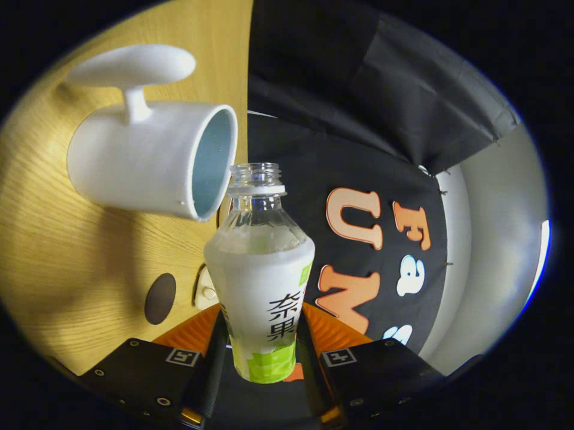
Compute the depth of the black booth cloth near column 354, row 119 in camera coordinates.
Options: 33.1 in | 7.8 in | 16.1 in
33.1 in
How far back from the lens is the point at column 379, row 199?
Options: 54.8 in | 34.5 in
34.5 in
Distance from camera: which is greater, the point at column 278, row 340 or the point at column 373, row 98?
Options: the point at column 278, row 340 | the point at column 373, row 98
the point at column 373, row 98
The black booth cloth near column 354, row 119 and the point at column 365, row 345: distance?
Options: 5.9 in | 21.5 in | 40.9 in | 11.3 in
40.9 in
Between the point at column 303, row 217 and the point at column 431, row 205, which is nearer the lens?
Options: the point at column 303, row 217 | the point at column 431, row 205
the point at column 303, row 217
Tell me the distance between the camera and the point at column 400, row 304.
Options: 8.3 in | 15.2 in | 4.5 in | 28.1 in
28.1 in
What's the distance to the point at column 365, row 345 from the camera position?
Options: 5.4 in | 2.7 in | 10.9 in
2.7 in
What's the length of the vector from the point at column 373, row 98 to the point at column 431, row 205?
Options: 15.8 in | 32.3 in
32.3 in
